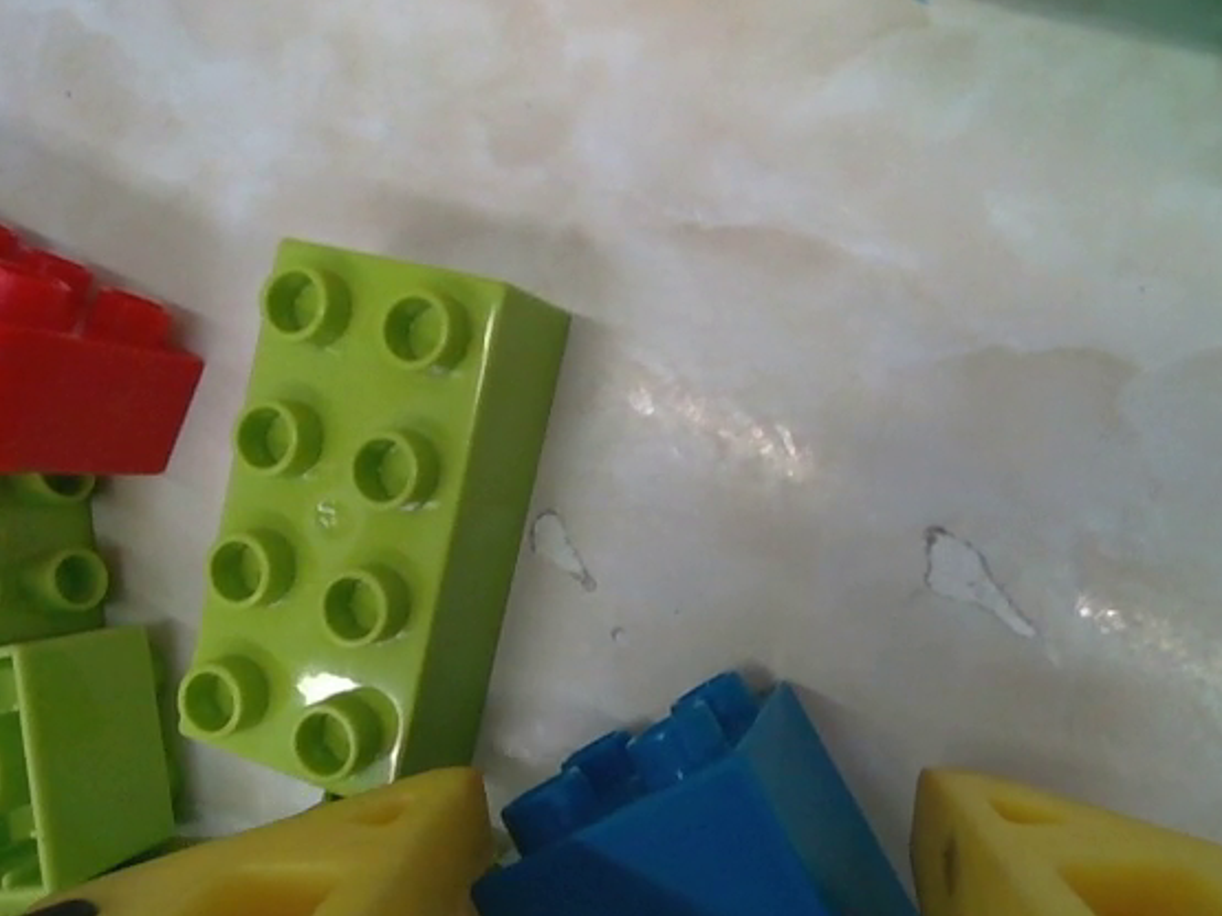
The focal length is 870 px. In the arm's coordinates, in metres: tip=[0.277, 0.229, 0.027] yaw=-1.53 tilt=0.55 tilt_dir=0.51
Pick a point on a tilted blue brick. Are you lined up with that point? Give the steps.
Tilted blue brick: at (674, 884)
Where the gripper would land: (701, 812)
Offset right in the image ≈ -0.001 m
Offset up in the image ≈ -0.006 m
Image right, in the arm's axes = (cos(yaw), sin(yaw)) = (cos(-1.53), sin(-1.53)) = (0.041, -0.999)
Image up, in the arm's axes = (-sin(yaw), cos(yaw)) = (0.999, 0.041)
Move = offset right · image right + offset up · image up = -0.001 · (0.041, -0.999) + (-0.006) · (0.999, 0.041) = (-0.006, 0.001) m
New position = tip + move = (0.277, 0.229) + (-0.006, 0.001) = (0.271, 0.230) m
Distance to move = √((-0.006)² + 0.001²) = 0.006 m
Lined up (within 0.02 m)? 0.006 < 0.02, so yes
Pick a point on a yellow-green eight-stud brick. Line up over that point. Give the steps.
Yellow-green eight-stud brick: at (366, 518)
Where the gripper would land: (701, 812)
Offset right in the image ≈ -0.040 m
Offset up in the image ≈ 0.032 m
Image right, in the arm's axes = (cos(yaw), sin(yaw)) = (cos(-1.53), sin(-1.53)) = (0.041, -0.999)
Image up, in the arm's axes = (-sin(yaw), cos(yaw)) = (0.999, 0.041)
Move = offset right · image right + offset up · image up = -0.040 · (0.041, -0.999) + 0.032 · (0.999, 0.041) = (0.030, 0.041) m
New position = tip + move = (0.277, 0.229) + (0.030, 0.041) = (0.307, 0.270) m
Distance to move = √(0.030² + 0.041²) = 0.051 m
Lined up already (within 0.02 m)? 0.051 ≥ 0.02, so no
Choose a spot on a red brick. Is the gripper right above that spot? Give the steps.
Red brick: at (80, 377)
Where the gripper would land: (701, 812)
Offset right in the image ≈ -0.083 m
Offset up in the image ≈ 0.050 m
Image right, in the arm's axes = (cos(yaw), sin(yaw)) = (cos(-1.53), sin(-1.53)) = (0.041, -0.999)
Image up, in the arm's axes = (-sin(yaw), cos(yaw)) = (0.999, 0.041)
Move = offset right · image right + offset up · image up = -0.083 · (0.041, -0.999) + 0.050 · (0.999, 0.041) = (0.047, 0.085) m
New position = tip + move = (0.277, 0.229) + (0.047, 0.085) = (0.324, 0.314) m
Distance to move = √(0.047² + 0.085²) = 0.097 m
Lined up (within 0.02 m)? 0.097 ≥ 0.02, so no
